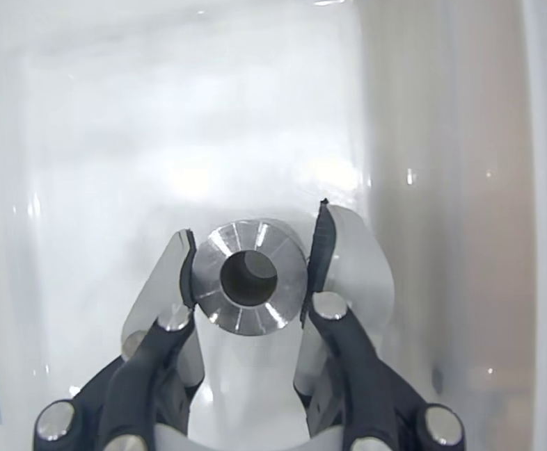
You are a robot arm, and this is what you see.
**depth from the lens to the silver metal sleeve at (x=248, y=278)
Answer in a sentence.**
The distance from the camera to the silver metal sleeve at (x=248, y=278) is 0.112 metres.

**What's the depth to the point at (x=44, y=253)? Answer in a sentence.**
The point at (x=44, y=253) appears at a camera distance of 0.167 metres.

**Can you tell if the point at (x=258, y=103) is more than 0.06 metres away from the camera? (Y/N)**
Y

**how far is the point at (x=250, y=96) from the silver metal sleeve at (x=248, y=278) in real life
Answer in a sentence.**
The real-world distance between the silver metal sleeve at (x=248, y=278) and the point at (x=250, y=96) is approximately 0.087 metres.

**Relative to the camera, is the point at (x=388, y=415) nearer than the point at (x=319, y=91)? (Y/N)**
Y

